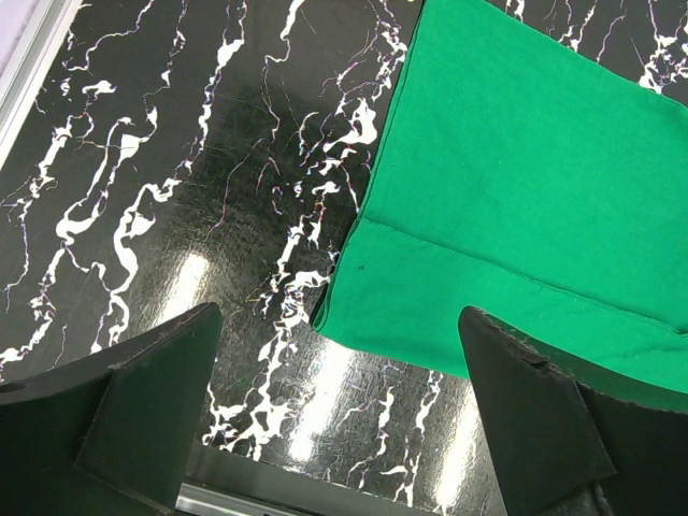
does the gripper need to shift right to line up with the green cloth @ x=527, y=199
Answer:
yep
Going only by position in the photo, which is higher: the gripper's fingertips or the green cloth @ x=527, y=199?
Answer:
The green cloth @ x=527, y=199 is higher in the photo.
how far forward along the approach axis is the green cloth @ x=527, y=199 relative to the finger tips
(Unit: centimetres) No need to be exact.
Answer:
The green cloth @ x=527, y=199 is 21 cm ahead.
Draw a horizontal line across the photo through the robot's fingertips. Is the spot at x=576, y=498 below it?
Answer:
Yep.
